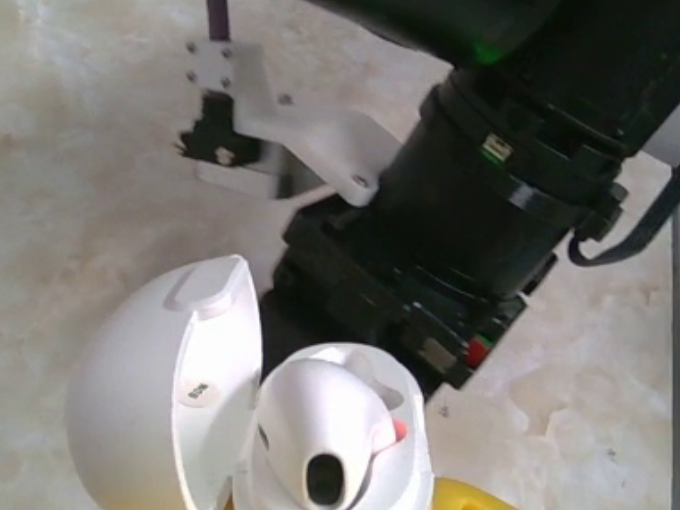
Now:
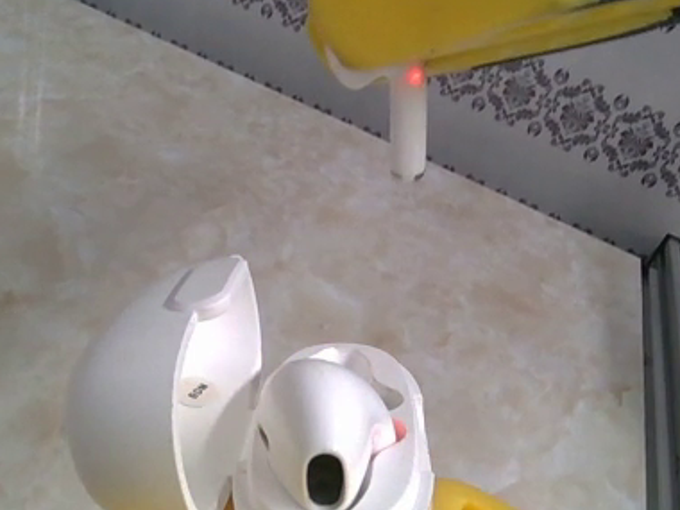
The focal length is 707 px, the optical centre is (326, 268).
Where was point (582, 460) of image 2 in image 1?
[608, 353]
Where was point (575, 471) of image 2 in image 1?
[600, 362]
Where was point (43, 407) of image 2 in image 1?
[43, 252]
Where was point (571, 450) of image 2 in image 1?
[597, 342]
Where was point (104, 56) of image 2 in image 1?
out of view
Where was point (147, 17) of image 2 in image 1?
out of view
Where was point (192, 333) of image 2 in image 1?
on the gripper
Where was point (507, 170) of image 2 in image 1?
hidden
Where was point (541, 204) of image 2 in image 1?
hidden
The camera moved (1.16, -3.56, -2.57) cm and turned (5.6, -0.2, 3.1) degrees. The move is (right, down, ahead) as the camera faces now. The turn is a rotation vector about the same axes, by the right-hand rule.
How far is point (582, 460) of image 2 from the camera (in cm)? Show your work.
Match in image 1: (608, 353)
Lens distortion: small
With the camera's turn undone = (608, 353) rotated by (-5.6, 0.2, -3.1) degrees = (621, 408)
Parallax in y = 408 − 460 = -52 px
Pixels from centre = 408 − 268 = 140 px
Depth = (focal length × move down − pixels from centre × move ahead) / parallax = (707 × (-3.56) − 140 × (-2.57)) / (-52) = (-2516.92 − (-359.8)) / (-52) = -2157.12 / (-52) = 41.5 cm
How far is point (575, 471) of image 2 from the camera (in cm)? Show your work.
Match in image 1: (600, 362)
Lens distortion: small
With the camera's turn undone = (600, 362) rotated by (-5.6, 0.2, -3.1) degrees = (614, 418)
Parallax in y = 418 − 471 = -53 px
Pixels from centre = 418 − 268 = 150 px
Depth = (focal length × move down − pixels from centre × move ahead) / parallax = (707 × (-3.56) − 150 × (-2.57)) / (-53) = (-2516.92 − (-385.5)) / (-53) = -2131.42 / (-53) = 40.2 cm
